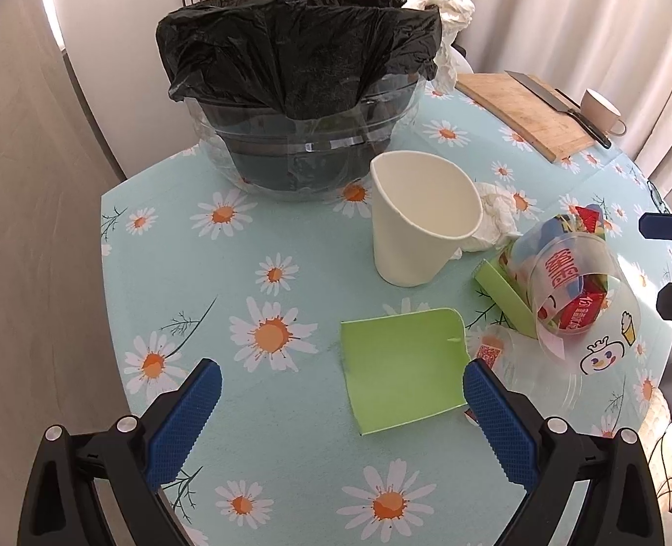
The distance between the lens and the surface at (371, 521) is 15.5 cm.
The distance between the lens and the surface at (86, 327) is 42.8 cm.
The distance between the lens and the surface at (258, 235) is 26.8 cm.
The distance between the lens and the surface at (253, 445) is 18.1 cm.
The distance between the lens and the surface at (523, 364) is 21.0 cm.
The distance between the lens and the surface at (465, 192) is 18.5 cm.
